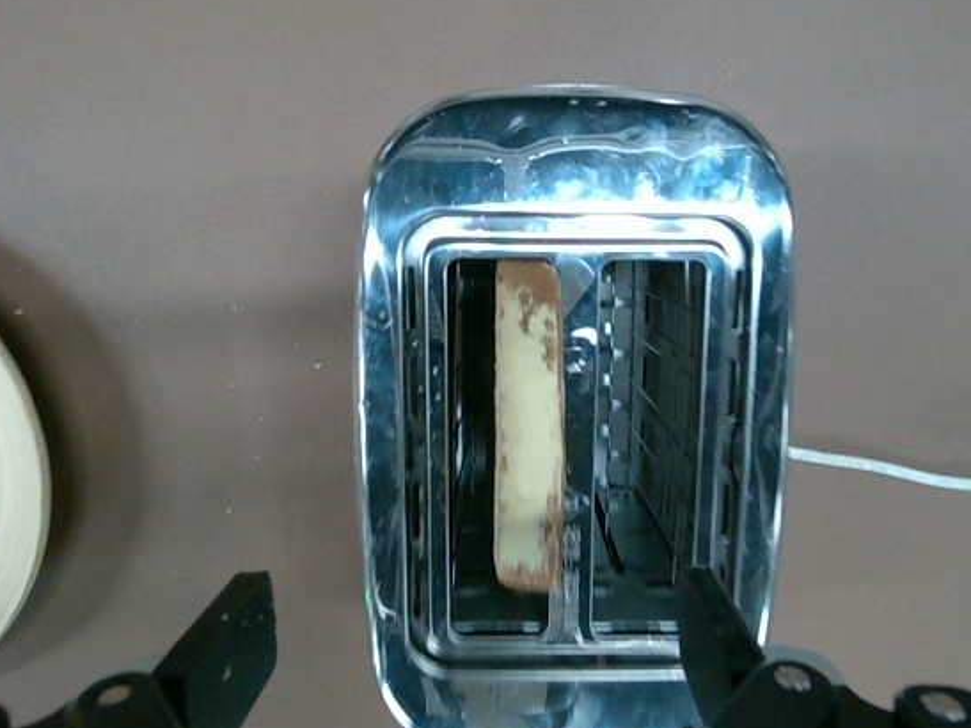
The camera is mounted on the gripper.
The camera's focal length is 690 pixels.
With depth held fixed, what translation aligns the gripper with the toast at pixel (529,428)? Report lengths in cm.
=> Right: 1.4 cm and up: 2.6 cm.
Is my end effector aligned on the toaster at pixel (409,258) inside 4 cm? Return a boolean.
=> False
I need the approach-axis distance from the fingertips to the toaster at pixel (409,258). Report lengths in cm.
=> ~7.5 cm.
distance camera the toast at pixel (529,428)
Report lengths in cm.
=> ~20.6 cm.
